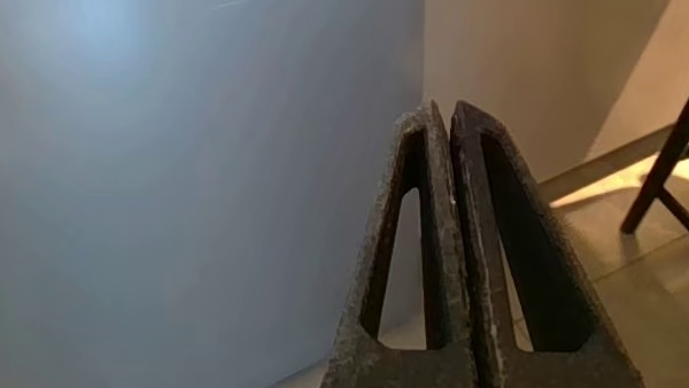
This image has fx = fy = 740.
Prompt: If you measured from the camera, would the spot at (145, 266) or the spot at (645, 211) be closer? Reply in plain English.
Response: Of the spot at (145, 266) and the spot at (645, 211), the one in front from the camera's view is the spot at (145, 266).

Prompt: Let me know the depth of the spot at (219, 191). Answer in cm. A rough figure will do. Reply in plain English.
Response: From where the picture was taken, the spot at (219, 191) is about 81 centimeters away.

Prompt: Depth to the spot at (219, 107), please. Answer in cm. A rough figure will do. Reply in plain English.
Response: The image puts the spot at (219, 107) at a depth of 74 centimeters.

Prompt: Along the viewing direction, how far away is the spot at (192, 369)? Answer in cm. A rough figure will do. Reply in plain English.
Response: The camera is separated from the spot at (192, 369) by 101 centimeters.

